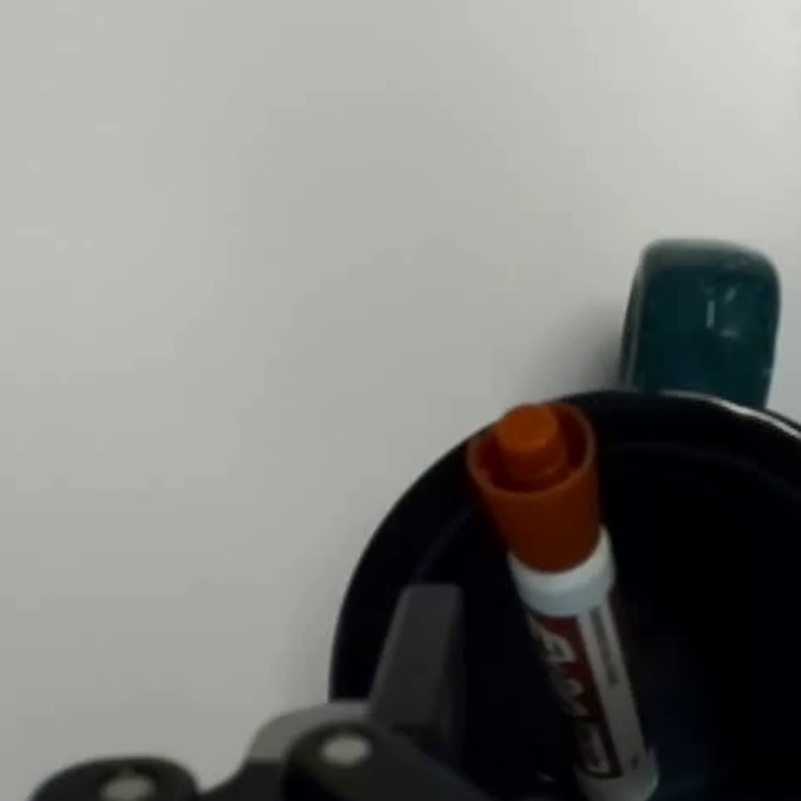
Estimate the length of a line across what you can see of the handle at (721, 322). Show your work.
True size ≈ 2.7 cm
Edge pixels: (627, 308), (778, 331)
Apparent size = √((778 - 627)² + (331 - 308)²) = 153 px
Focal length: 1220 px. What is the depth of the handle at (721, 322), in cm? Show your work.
Distance = focal length × true size / apparent size = 1220 × 2.7 / 153 = 21.5 cm
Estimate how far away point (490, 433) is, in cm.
18.5
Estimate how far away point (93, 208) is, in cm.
28.6
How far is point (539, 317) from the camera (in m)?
0.28
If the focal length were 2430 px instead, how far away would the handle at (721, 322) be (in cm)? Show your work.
Distance = focal length × true size / apparent size = 2430 × 2.7 / 153 = 42.9 cm
